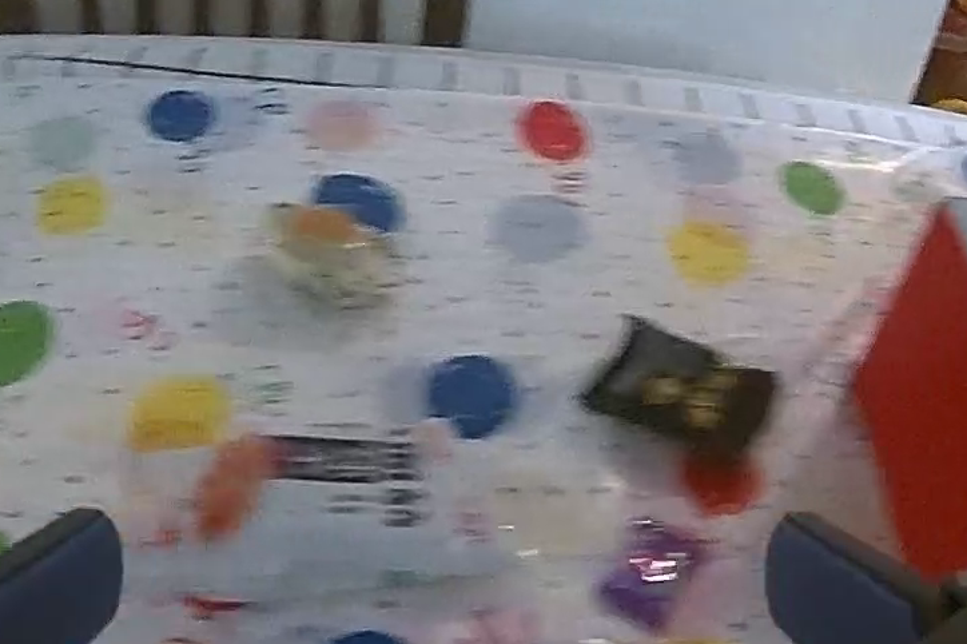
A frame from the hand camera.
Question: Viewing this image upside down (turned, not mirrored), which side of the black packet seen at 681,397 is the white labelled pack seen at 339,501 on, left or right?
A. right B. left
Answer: A. right

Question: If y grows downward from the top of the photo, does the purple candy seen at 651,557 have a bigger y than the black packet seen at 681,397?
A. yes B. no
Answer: A. yes

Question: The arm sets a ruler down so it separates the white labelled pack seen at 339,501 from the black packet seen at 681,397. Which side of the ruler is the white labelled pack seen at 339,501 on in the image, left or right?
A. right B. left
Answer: B. left

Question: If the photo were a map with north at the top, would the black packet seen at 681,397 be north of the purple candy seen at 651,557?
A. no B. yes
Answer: B. yes

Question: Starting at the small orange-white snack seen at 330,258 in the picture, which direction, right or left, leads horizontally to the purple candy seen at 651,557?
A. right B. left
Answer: A. right

